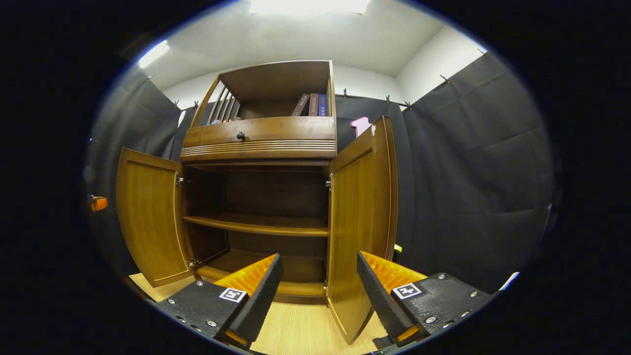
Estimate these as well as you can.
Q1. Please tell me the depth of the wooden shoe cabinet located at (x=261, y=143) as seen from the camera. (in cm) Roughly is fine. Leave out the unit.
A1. 43

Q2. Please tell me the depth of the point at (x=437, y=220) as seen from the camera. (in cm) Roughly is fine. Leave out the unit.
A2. 74

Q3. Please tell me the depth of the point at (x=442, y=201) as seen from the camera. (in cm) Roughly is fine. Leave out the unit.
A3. 73

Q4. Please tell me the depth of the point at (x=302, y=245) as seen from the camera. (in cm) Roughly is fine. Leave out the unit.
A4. 76

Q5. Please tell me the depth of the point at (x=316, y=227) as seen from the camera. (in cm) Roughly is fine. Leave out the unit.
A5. 49

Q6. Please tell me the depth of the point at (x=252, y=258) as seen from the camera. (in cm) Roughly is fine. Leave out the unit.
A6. 66

